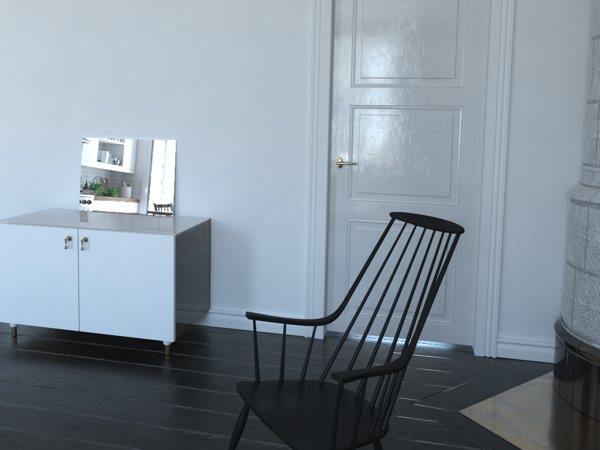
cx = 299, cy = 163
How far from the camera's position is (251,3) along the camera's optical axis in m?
3.26

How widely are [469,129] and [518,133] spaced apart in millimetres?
273

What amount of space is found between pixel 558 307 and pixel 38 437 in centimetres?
277

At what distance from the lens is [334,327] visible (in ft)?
11.0

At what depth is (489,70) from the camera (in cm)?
297

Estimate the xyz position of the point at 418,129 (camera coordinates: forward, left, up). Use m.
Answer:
(3.16, -0.72, 0.21)

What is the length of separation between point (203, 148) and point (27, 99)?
4.47ft

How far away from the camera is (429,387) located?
8.91 feet

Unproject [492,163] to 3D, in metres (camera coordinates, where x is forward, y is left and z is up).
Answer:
(3.00, -1.12, 0.00)

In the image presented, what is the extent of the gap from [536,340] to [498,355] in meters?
0.24

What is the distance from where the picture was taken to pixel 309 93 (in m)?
3.23

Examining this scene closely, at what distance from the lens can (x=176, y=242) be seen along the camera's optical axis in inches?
369

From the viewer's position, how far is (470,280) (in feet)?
10.4

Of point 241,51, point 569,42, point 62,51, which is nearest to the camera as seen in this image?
point 569,42

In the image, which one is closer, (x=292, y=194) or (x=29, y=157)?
(x=292, y=194)

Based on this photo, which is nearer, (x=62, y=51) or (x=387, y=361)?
(x=387, y=361)

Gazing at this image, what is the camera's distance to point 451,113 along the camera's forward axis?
312 cm

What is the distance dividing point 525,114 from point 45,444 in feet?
9.51

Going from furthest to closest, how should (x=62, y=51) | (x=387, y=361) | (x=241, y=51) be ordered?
(x=62, y=51) > (x=241, y=51) > (x=387, y=361)

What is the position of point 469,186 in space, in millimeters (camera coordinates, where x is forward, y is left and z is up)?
(3117, -1021, -140)

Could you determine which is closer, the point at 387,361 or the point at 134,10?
the point at 387,361

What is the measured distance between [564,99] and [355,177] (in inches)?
50.2

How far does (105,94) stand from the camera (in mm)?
3517
